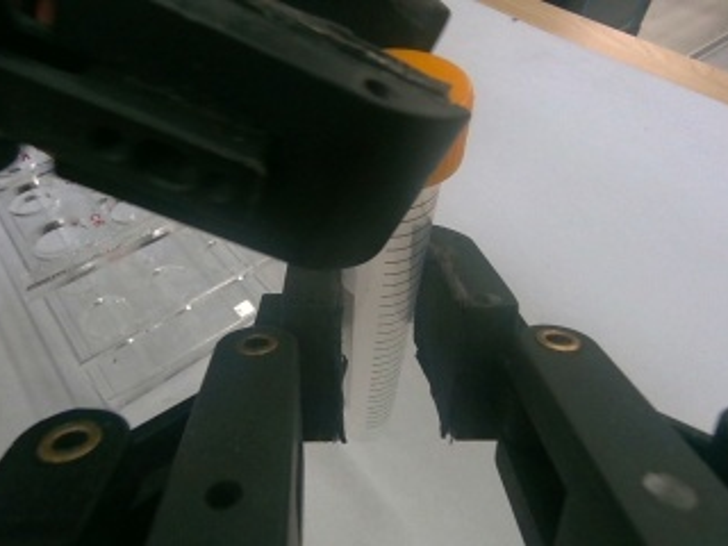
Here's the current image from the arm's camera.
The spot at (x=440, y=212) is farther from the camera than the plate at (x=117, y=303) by 5 centimetres.
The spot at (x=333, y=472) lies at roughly 17 centimetres from the camera.
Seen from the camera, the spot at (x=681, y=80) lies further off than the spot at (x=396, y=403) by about 21 centimetres.
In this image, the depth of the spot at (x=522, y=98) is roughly 33 centimetres.
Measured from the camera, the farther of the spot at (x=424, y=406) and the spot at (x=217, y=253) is the spot at (x=217, y=253).
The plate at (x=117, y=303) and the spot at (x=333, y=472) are 12 centimetres apart.
